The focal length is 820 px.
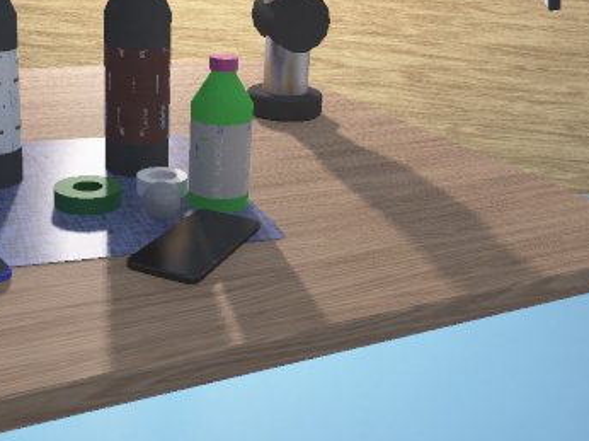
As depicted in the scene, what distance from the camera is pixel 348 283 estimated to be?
726 millimetres

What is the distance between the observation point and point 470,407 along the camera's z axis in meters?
2.215

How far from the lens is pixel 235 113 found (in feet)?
2.686

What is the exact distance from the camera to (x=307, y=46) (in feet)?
3.885

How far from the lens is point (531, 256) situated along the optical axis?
81.5 centimetres

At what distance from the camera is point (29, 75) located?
1.383 meters

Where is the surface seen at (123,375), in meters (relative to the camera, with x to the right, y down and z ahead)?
(-0.120, 0.109, 0.571)

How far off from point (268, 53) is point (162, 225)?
19.02 inches

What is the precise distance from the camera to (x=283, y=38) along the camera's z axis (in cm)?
116.6

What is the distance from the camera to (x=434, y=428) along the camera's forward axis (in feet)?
6.947

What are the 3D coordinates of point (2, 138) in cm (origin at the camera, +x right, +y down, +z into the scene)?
(-31.3, -8.7, 85.1)

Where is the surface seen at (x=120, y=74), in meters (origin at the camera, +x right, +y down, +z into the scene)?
(-0.195, -0.163, 0.893)

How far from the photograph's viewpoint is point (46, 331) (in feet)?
1.998
